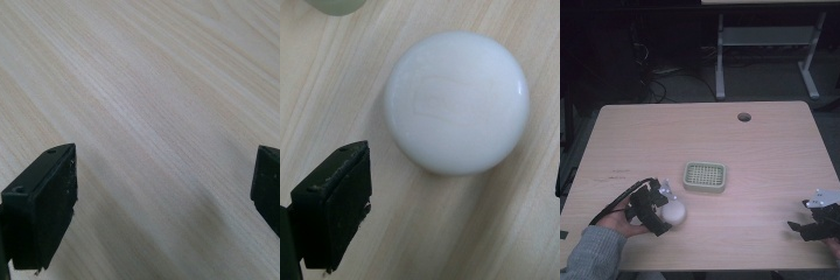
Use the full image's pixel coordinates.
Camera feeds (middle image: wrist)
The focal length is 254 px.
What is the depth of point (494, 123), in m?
0.106
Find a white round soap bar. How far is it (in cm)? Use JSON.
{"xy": [457, 102], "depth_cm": 10.6}
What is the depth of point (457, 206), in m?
0.141
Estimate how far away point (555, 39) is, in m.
0.139
